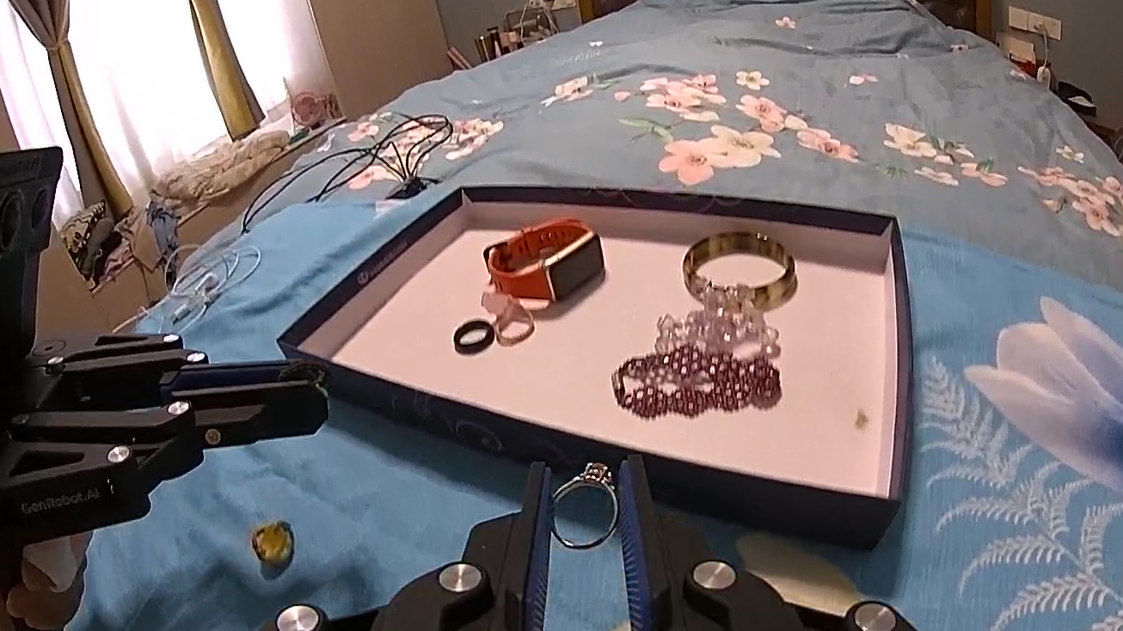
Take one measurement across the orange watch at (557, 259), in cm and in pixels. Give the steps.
True size ≈ 6.4 cm
Opposite edges: (491, 280), (600, 247)
Size in the image = sqrt((600 - 491)^2 + (280 - 247)^2) = 114 px
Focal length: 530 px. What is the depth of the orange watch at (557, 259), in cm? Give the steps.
Depth = focal length * true size / size in the image = 530 * 6.4 / 114 = 29.8 cm
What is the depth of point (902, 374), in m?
0.178
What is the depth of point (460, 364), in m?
0.265
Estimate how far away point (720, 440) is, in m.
0.202
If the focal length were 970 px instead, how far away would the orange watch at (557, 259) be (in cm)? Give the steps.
Depth = focal length * true size / size in the image = 970 * 6.4 / 114 = 54.5 cm
